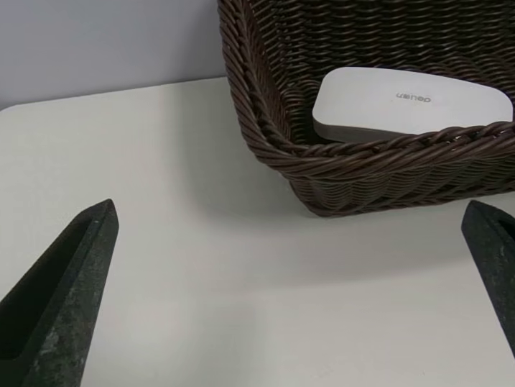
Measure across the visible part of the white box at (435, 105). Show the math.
Real size ≈ 13.1 cm
Opposite edges: (314, 105), (512, 105)
Size in the image = 512 − 314 = 198 px
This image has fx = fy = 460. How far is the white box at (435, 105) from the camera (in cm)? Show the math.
Depth = focal length × real size ÷ size in the image = 460 × 13.1 ÷ 198 = 30.4 cm
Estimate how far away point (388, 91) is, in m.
0.31
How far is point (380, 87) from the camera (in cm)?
31.6
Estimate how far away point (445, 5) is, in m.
0.35
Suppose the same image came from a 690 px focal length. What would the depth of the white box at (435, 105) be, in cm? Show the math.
Depth = focal length × real size ÷ size in the image = 690 × 13.1 ÷ 198 = 45.7 cm
